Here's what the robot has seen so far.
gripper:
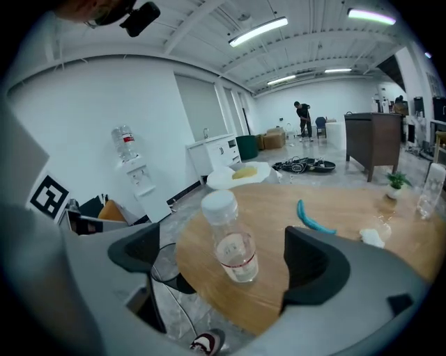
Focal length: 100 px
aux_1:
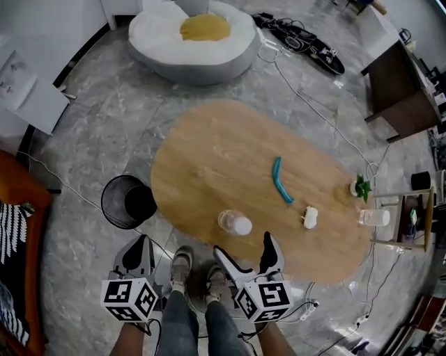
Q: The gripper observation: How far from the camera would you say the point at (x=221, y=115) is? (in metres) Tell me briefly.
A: About 2.98 metres from the camera.
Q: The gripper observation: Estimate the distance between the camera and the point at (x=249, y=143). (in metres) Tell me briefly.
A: Around 2.66 metres.
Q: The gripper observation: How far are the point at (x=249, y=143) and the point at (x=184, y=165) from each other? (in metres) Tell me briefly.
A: Straight line: 1.77 metres.
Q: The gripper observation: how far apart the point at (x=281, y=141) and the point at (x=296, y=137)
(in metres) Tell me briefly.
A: 2.29 metres
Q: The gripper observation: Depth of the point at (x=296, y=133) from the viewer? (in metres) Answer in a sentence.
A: It's roughly 4.41 metres from the lens.
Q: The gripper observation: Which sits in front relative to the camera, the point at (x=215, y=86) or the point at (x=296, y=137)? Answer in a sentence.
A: The closer one is the point at (x=215, y=86).
